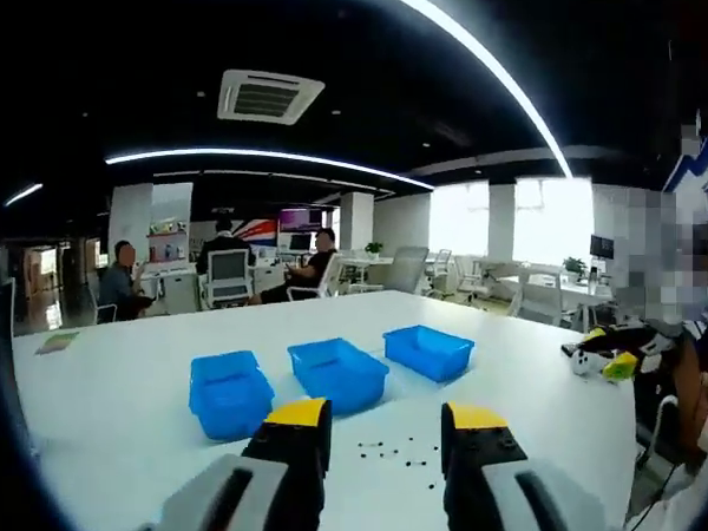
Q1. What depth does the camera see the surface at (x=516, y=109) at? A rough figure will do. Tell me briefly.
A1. 193 centimeters or so.

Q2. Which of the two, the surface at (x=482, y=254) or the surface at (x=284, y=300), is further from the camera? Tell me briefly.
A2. The surface at (x=482, y=254) sits farther back.

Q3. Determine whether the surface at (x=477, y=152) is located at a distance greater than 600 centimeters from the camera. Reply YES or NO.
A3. NO

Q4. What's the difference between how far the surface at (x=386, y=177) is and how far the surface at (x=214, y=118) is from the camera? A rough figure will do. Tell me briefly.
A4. The surface at (x=386, y=177) is farther by 258 centimeters.

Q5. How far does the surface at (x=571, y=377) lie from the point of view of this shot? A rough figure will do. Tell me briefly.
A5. Approximately 34 centimeters.

